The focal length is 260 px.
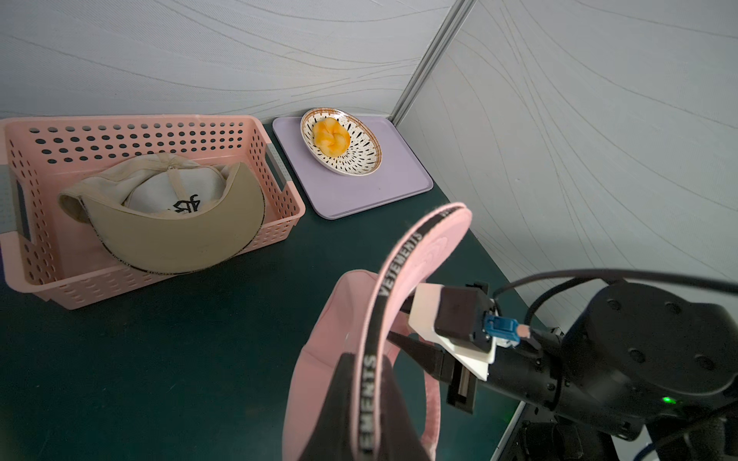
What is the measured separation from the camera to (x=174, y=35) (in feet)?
1.28

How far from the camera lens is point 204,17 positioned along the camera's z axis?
39.2cm

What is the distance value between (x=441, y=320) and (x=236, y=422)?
29.1 centimetres

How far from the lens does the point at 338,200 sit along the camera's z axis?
1.797 feet

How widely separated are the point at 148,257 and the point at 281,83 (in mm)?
429

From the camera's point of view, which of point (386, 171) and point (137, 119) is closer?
point (137, 119)

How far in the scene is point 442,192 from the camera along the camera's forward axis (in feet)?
2.45

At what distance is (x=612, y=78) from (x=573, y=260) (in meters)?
0.36

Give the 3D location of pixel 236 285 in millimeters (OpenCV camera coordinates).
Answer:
(-189, 87, 382)

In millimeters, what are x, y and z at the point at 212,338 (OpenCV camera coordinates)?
(-198, 142, 336)

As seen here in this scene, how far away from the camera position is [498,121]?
652 mm

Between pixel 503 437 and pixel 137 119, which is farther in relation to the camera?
pixel 503 437

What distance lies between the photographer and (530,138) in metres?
0.61

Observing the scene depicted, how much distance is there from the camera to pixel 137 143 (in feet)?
1.25

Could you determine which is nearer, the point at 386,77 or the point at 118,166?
the point at 118,166

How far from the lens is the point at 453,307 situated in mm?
168

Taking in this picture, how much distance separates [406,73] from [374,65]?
13.2 centimetres
